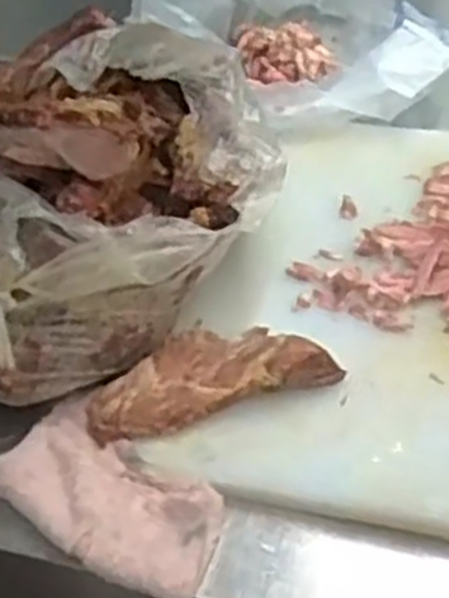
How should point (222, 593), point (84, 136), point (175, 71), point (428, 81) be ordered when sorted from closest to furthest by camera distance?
point (222, 593) < point (84, 136) < point (175, 71) < point (428, 81)

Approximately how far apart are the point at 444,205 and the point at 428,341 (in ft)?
0.460

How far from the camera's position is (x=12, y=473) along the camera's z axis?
25.92 inches

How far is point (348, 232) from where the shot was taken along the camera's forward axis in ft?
2.556

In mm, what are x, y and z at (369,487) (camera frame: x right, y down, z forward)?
(96, 124, 626)

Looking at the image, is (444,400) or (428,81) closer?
(444,400)

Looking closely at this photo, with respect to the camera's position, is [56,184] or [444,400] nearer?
[444,400]

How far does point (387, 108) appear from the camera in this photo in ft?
2.744

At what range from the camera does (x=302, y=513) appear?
640mm

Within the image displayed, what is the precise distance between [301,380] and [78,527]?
17.8 centimetres

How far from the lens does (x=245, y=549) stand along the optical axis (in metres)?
0.627

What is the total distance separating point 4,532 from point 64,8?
66.6 centimetres

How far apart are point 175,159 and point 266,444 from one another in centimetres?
25.0

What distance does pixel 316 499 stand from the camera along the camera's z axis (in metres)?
0.633

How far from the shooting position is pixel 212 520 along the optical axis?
2.052 feet

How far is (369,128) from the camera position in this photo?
2.813ft

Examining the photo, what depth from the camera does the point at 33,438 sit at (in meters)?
0.678

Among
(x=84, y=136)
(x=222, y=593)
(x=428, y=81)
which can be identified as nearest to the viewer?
(x=222, y=593)

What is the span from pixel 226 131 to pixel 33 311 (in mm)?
194

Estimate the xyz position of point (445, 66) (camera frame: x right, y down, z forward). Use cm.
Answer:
(20.3, -21.4, 85.8)

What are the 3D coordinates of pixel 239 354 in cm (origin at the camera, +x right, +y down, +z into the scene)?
(1.1, 3.9, 67.1)

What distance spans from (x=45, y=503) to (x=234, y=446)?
132mm

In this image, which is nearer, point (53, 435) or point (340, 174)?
point (53, 435)
